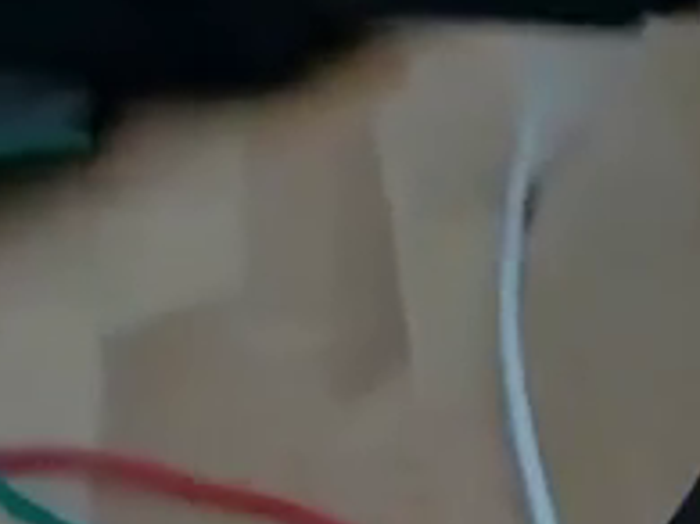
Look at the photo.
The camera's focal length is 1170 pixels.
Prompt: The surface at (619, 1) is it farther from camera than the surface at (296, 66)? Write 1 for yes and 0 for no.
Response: 0

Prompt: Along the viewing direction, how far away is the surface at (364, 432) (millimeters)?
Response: 291

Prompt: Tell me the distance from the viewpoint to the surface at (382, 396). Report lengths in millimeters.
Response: 297

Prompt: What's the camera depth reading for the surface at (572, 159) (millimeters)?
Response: 327

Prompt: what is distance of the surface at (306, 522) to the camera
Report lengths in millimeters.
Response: 279

